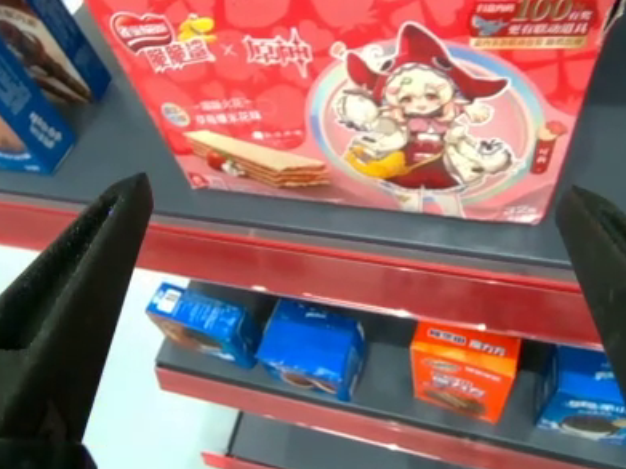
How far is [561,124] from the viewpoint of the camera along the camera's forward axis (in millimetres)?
233

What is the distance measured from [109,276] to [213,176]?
0.236m

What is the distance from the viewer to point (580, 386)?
1.729 feet

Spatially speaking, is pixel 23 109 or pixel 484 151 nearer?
pixel 484 151

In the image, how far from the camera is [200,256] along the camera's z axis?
354 mm

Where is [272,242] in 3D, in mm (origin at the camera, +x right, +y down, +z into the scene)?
(-25, 5, 328)

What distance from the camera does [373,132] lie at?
26.2 centimetres

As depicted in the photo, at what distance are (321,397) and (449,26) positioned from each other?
56.3 cm

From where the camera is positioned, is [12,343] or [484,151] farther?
[484,151]

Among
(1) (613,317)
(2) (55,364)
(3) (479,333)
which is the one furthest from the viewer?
(3) (479,333)

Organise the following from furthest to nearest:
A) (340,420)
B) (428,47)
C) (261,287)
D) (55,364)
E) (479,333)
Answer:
1. (340,420)
2. (479,333)
3. (261,287)
4. (428,47)
5. (55,364)

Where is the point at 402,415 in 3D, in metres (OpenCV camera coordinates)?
(0.114, 0.230, 0.667)

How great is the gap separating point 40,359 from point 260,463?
109.0cm

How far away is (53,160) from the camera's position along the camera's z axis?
392 mm

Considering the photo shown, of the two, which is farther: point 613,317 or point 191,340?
point 191,340

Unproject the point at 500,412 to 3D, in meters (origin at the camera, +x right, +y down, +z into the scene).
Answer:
(0.215, 0.204, 0.602)

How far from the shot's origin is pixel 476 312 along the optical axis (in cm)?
30.8

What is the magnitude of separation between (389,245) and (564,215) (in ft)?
0.612

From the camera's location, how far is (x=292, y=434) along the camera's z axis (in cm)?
108.1

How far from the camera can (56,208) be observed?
0.378 metres

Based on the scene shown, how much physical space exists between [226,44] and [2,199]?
256 millimetres

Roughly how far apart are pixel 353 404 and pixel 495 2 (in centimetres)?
57.5

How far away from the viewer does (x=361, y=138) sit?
27.0 cm
